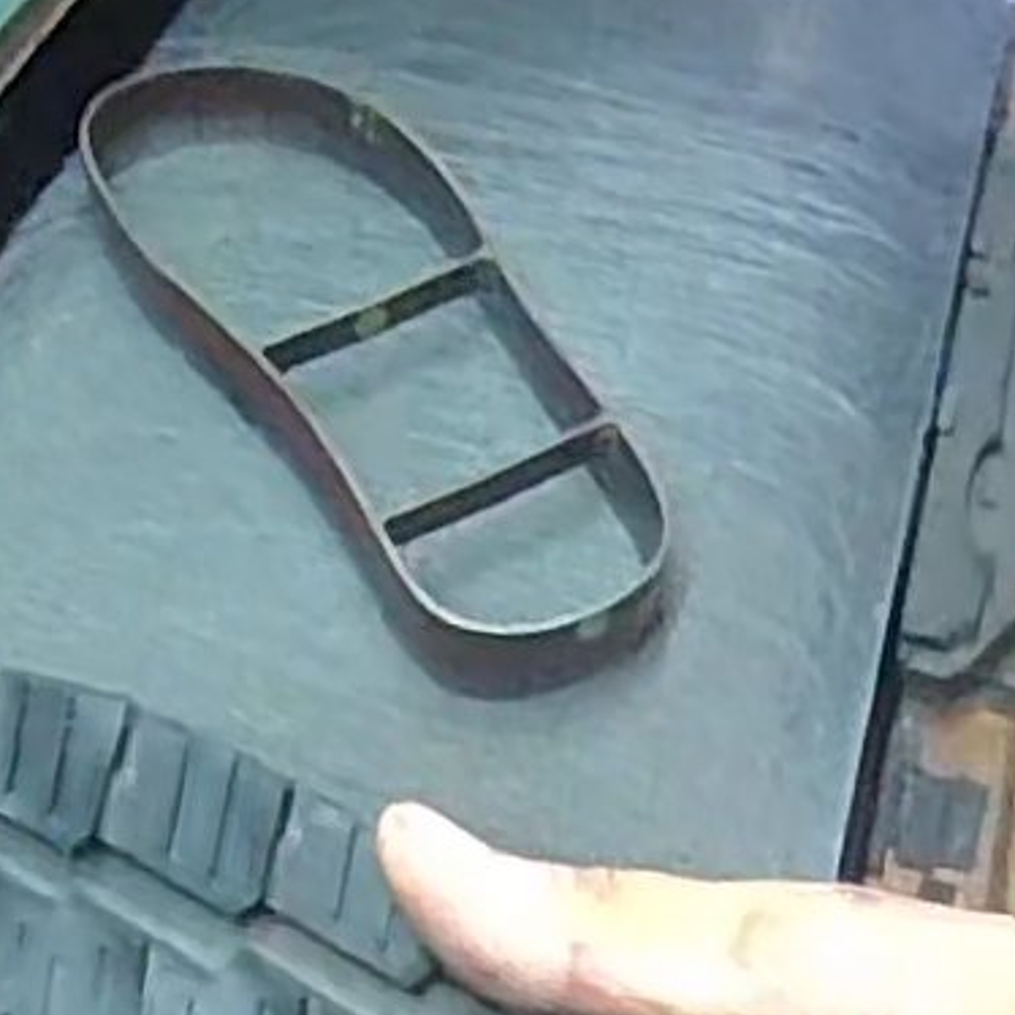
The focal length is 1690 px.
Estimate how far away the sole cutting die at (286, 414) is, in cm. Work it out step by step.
Opposite edges: (162, 67), (621, 658)
Real span: about 26.7 cm
Span in pixels = sqrt((621 - 162)^2 + (658 - 67)^2) = 748 px
Depth = focal length * real span / span in pixels = 1690 * 26.7 / 748 = 60.3 cm
